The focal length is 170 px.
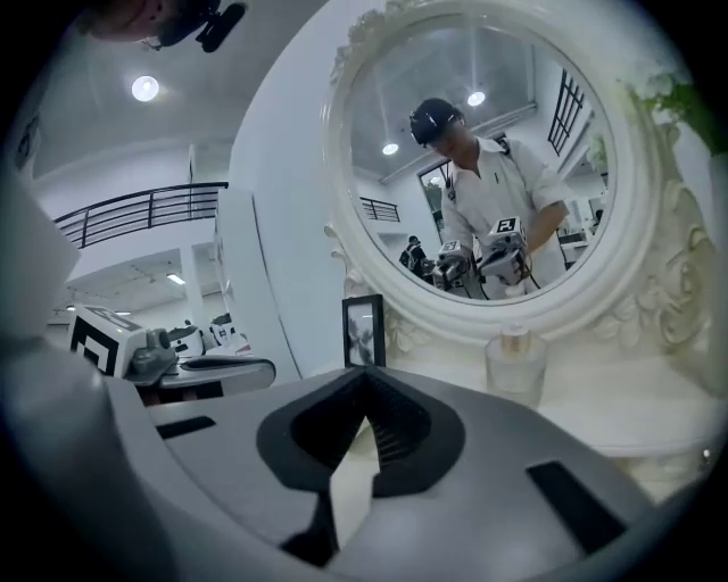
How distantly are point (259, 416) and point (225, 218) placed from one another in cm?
137.4

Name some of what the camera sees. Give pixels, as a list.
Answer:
- railed gallery [137, 210]

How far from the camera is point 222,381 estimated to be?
0.101m

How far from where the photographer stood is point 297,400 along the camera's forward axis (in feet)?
0.212

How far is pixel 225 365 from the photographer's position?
13.9 centimetres

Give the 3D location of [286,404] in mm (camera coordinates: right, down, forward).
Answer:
(-35, 51, 62)

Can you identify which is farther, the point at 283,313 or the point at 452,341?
the point at 283,313

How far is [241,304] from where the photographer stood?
96.4 cm

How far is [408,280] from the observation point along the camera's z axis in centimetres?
29.8

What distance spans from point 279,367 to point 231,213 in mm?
1136

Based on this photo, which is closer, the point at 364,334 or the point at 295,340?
the point at 364,334

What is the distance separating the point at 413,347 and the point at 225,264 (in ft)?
4.121

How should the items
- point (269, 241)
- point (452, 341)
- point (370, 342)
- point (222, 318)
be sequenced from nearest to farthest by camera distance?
point (452, 341)
point (370, 342)
point (269, 241)
point (222, 318)

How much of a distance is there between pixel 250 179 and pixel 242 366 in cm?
143.1

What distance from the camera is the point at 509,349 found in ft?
0.454

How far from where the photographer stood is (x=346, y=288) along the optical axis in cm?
40.2

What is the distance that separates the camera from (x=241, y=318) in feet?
3.124

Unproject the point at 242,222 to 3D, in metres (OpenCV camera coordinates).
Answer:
(-0.874, -0.449, 1.014)
